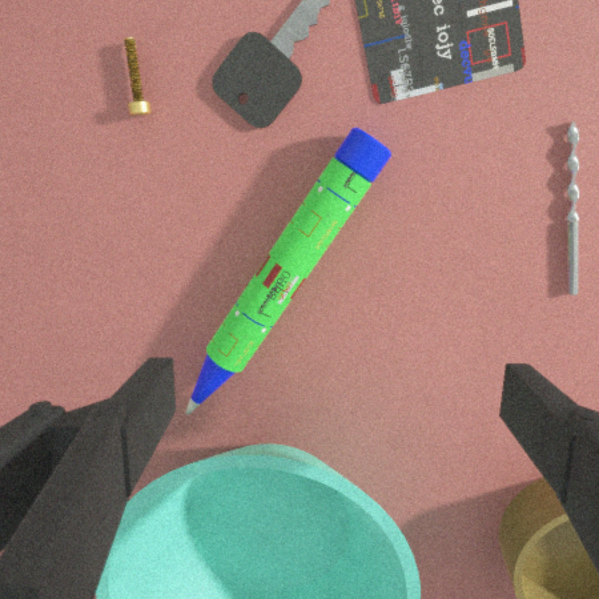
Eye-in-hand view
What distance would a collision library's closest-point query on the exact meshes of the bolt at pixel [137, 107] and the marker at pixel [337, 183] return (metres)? Approximately 0.06m.
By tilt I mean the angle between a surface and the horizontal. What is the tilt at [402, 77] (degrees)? Approximately 0 degrees.
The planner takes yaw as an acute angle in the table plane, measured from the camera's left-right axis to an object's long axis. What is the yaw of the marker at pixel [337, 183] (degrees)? Approximately 56 degrees.
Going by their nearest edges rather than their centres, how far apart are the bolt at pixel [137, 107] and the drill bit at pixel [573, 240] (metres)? Approximately 0.15m.
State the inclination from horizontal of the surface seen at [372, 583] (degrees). Approximately 62 degrees.
